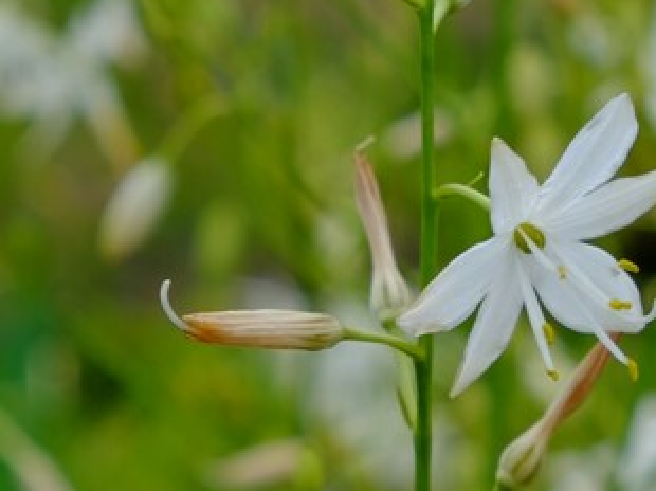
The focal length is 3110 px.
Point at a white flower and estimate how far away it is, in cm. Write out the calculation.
Position in the image: (549, 248)
Edge pixels: (451, 394), (638, 123)
Apparent size = √((638 - 451)² + (394 - 123)²) = 329 px
True size ≈ 3.5 cm
Distance from the camera = focal length · true size / apparent size = 3110 · 3.5 / 329 = 33.1 cm
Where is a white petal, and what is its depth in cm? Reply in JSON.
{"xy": [614, 204], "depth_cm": 33.1}
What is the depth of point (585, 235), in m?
0.337
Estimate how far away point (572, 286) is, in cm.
34.1
